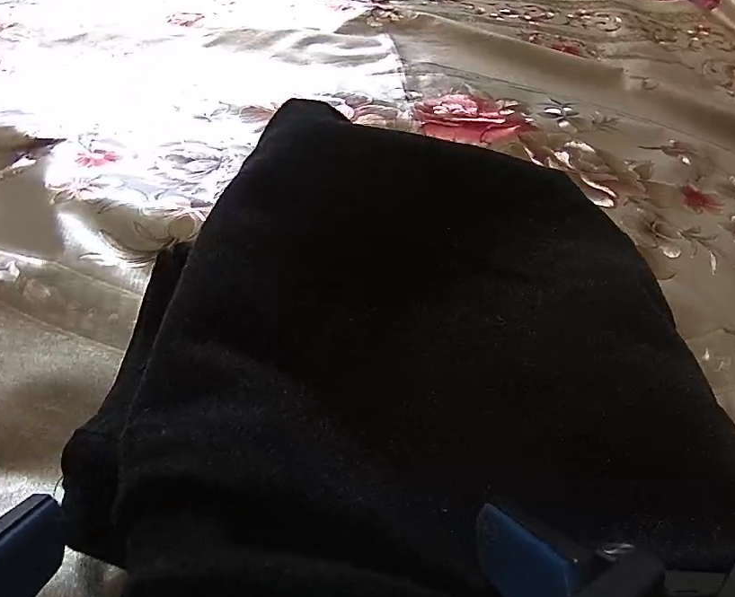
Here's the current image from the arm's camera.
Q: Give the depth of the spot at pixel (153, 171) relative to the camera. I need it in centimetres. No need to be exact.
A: Roughly 39 cm.
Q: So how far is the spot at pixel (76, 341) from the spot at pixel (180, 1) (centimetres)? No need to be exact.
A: Just about 60 cm.
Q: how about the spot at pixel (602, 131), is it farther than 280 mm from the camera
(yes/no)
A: yes
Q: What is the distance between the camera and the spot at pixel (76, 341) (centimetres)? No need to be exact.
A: Close to 28 cm.
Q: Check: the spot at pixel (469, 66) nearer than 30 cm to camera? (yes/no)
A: no
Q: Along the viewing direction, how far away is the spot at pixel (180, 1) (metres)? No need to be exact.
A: Maybe 0.73 m.
